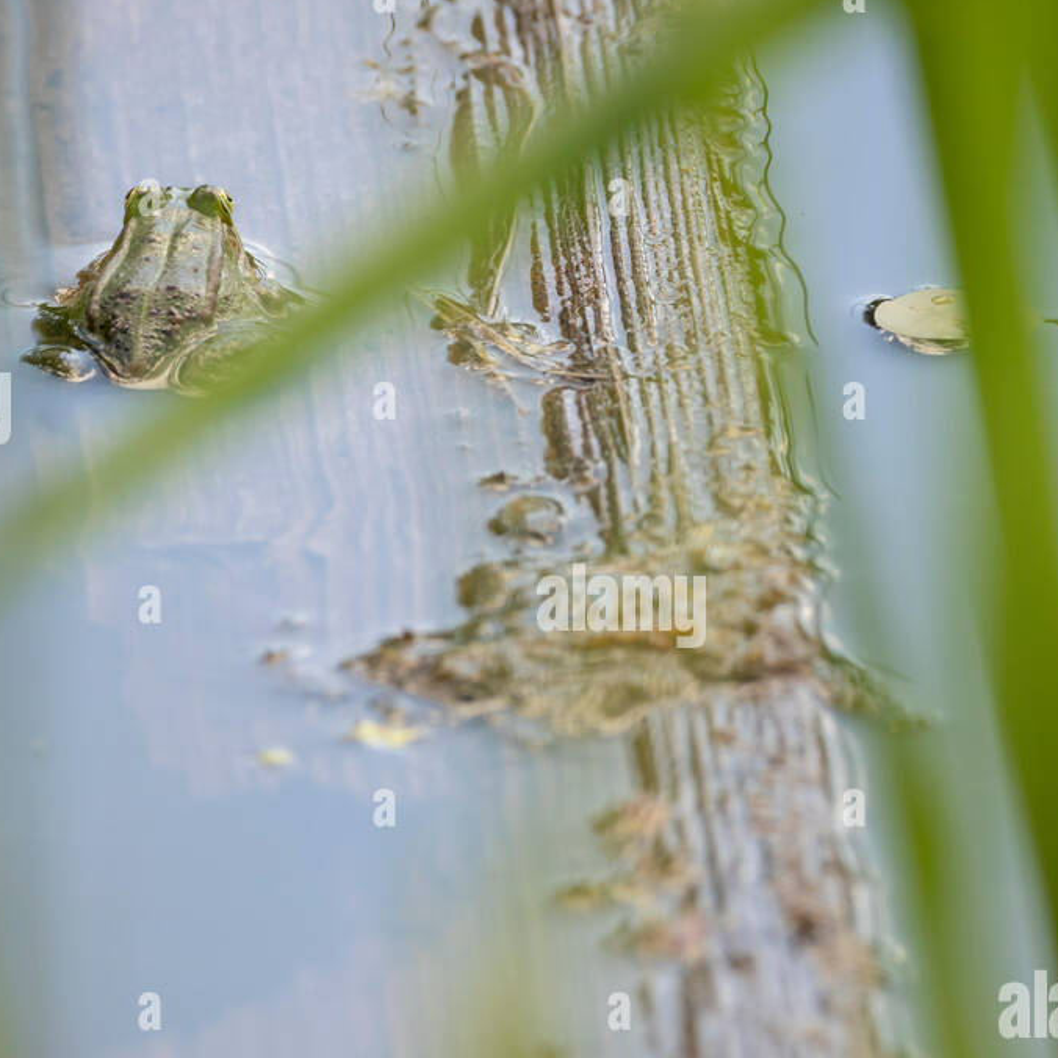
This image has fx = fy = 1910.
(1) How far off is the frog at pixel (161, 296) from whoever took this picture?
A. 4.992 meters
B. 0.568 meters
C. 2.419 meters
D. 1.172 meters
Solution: B.
